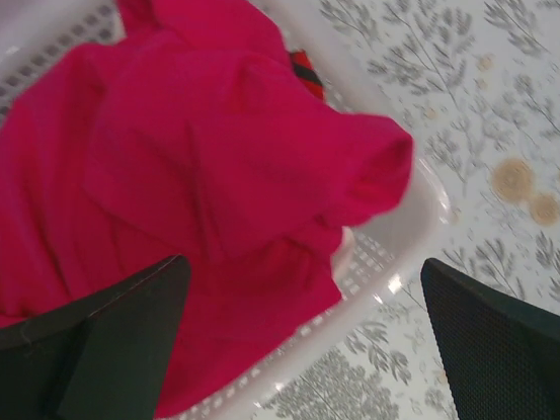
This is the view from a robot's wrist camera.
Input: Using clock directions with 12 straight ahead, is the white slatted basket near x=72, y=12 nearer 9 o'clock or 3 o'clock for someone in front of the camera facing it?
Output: 3 o'clock
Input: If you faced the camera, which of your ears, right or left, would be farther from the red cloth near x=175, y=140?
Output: left
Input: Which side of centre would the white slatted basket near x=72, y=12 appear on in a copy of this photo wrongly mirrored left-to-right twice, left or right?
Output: left
